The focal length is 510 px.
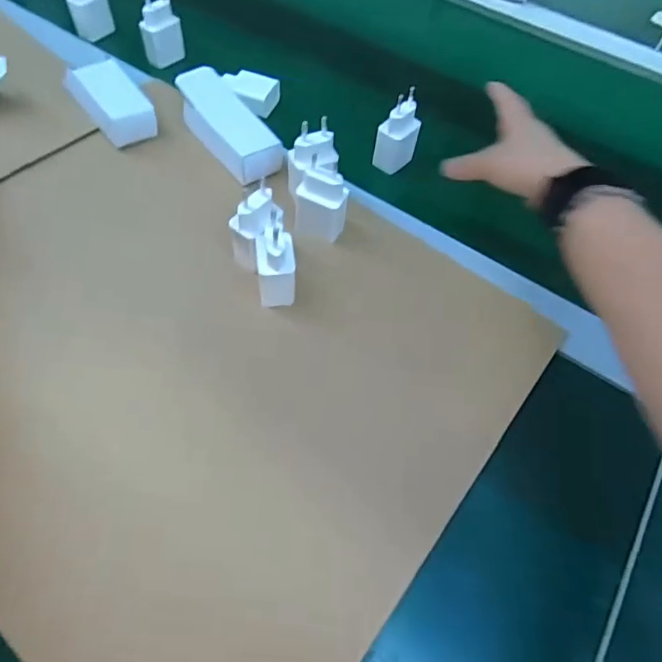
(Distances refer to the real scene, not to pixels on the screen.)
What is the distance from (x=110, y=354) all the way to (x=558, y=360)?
1.154 ft

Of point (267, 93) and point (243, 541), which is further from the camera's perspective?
point (267, 93)

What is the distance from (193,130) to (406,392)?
0.328 m

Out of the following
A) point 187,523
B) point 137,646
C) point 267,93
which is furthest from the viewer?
point 267,93

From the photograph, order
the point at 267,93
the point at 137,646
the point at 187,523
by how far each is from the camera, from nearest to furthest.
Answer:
the point at 137,646 → the point at 187,523 → the point at 267,93

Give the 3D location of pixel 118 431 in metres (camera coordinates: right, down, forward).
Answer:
(-0.170, 0.080, 0.413)

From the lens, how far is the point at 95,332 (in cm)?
40.4

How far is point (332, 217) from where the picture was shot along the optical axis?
0.417 meters

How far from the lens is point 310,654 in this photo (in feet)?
1.425

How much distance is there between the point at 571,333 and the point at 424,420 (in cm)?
14.7

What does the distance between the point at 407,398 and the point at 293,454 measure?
0.384 ft

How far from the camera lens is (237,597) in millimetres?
438

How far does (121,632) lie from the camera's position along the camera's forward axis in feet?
1.277

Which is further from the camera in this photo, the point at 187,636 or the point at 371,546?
the point at 371,546

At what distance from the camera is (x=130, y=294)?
16.66 inches

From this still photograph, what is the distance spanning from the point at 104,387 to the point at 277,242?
186 millimetres

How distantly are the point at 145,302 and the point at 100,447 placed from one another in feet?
0.393

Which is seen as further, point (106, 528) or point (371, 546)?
point (371, 546)

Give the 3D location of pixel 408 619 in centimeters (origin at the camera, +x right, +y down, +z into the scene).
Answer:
(4.5, 16.6, 31.0)

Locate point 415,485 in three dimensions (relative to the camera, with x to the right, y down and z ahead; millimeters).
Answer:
(75, 136, 468)

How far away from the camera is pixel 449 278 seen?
0.462m

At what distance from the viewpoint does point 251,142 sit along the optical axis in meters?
0.445

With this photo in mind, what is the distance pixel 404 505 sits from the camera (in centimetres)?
46.8
